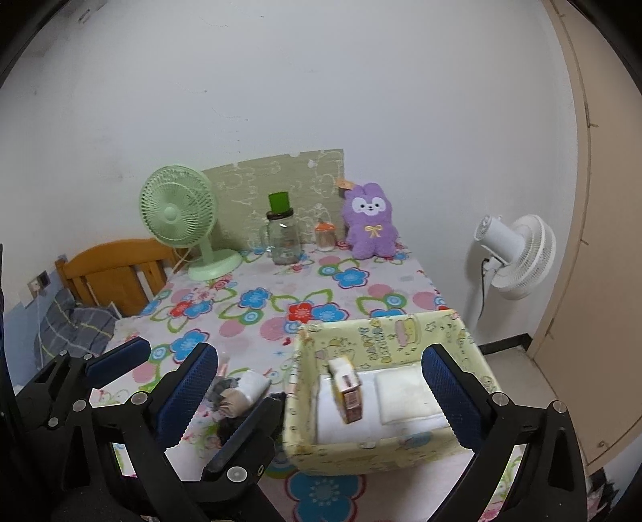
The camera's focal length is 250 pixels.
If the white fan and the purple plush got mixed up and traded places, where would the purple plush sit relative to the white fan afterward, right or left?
right
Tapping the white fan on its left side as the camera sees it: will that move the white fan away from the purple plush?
yes
